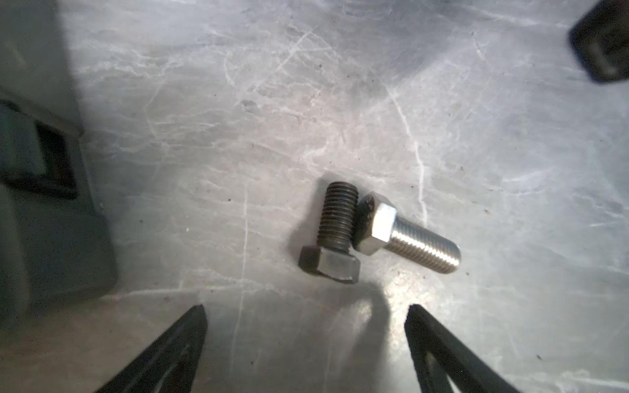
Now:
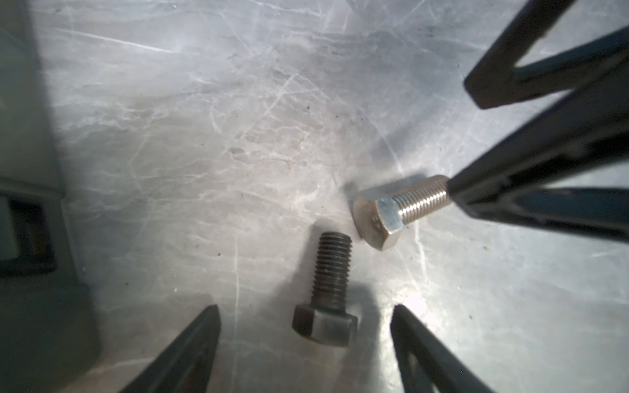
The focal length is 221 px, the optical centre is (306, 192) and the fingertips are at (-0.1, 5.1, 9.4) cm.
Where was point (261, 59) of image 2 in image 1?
[275, 15]
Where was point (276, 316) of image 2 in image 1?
[281, 259]
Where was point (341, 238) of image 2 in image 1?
[349, 187]
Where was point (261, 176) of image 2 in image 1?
[271, 129]
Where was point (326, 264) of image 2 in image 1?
[333, 210]
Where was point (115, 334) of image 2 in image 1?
[130, 265]
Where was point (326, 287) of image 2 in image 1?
[332, 230]
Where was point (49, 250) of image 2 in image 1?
[70, 177]
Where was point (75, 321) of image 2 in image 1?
[95, 245]
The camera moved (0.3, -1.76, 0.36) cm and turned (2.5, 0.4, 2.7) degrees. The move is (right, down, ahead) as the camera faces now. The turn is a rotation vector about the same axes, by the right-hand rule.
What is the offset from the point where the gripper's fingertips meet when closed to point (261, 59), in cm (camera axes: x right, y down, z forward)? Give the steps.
Match in image 1: (275, 15)
Lens distortion: small
With the camera's turn undone = (275, 15) rotated by (-2.5, -0.4, -2.7) degrees = (267, 32)
Shift in y = 32 - 59 = -27 px
Pixels from centre = 32 - 192 = -160 px
Depth = (focal length * move down - pixels from centre * move ahead) / shift = (221 * (-1.76) - (-160) * 0.36) / (-27) = (-388.96 - (-57.6)) / (-27) = -331.36 / (-27) = 12.3 cm
Right of the camera ~ -2.5 cm
Down from the camera ~ -6.9 cm
Offset = (right, down, depth) - fingertips = (-2.5, -6.9, 12.3) - (-0.1, 5.1, 9.4) = (-2.4, -12.0, 2.9) cm
Is that point where the fingertips would close? no
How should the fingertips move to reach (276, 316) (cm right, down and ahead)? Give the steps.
Match in image 1: (281, 259)
Lens distortion: small
With the camera's turn undone = (281, 259) rotated by (-2.5, -0.4, -2.7) degrees = (283, 271)
Shift in y = 271 - 316 = -45 px
Pixels from centre = 271 - 192 = 79 px
Depth = (focal length * move down - pixels from centre * move ahead) / shift = (221 * (-1.76) - 79 * 0.36) / (-45) = (-388.96 - 28.44) / (-45) = -417.4 / (-45) = 9.3 cm
Right of the camera ~ -1.3 cm
Down from the camera ~ 4.9 cm
Offset = (right, down, depth) - fingertips = (-1.3, 4.9, 9.3) - (-0.1, 5.1, 9.4) = (-1.2, -0.2, -0.1) cm
Is that point where the fingertips would close? yes
